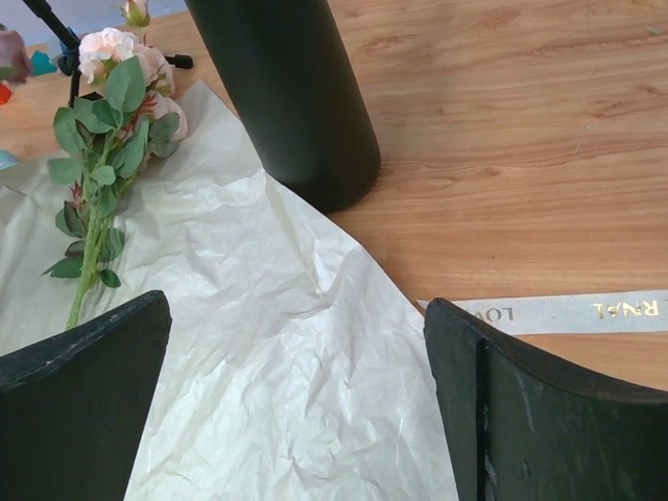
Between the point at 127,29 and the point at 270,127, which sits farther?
the point at 127,29

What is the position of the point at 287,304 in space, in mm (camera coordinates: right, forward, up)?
(-34, 327, -39)

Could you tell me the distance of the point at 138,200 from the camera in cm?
43.7

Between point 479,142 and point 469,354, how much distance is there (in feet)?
1.015

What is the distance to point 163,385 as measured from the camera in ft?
1.090

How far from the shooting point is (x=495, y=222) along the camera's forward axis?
1.110ft

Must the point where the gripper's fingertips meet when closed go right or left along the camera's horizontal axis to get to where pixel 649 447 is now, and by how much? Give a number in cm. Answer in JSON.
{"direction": "right", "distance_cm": 4.9}

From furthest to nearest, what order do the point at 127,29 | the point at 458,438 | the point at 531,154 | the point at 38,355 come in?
1. the point at 127,29
2. the point at 531,154
3. the point at 458,438
4. the point at 38,355

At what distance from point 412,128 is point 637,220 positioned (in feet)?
0.612

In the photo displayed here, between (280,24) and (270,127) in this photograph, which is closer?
(280,24)

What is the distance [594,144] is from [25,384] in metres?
0.389

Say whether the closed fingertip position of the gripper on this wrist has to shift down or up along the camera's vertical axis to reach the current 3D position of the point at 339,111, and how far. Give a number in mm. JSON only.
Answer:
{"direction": "up", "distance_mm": 113}

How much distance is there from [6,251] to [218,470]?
1.076 ft

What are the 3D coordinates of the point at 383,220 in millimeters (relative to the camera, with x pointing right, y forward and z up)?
(39, 363, 24)

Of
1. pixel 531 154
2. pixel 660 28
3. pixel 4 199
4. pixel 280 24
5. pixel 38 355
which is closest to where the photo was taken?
pixel 38 355

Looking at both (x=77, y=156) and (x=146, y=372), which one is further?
(x=77, y=156)

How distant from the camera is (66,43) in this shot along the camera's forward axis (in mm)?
490

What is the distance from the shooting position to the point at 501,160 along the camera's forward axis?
1.195 ft

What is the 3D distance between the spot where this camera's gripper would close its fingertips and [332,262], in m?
0.174

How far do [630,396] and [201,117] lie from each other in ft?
1.622

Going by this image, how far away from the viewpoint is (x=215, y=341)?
33.7 cm

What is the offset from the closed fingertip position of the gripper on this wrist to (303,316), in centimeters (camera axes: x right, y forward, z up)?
(-0.9, 16.2, -2.9)

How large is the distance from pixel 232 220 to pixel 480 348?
33.0 centimetres

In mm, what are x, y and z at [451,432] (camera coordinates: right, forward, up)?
(31, 120, -48)

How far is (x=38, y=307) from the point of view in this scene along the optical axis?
402mm

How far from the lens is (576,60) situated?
1.299 ft

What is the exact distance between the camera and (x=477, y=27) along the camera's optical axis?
17.63 inches
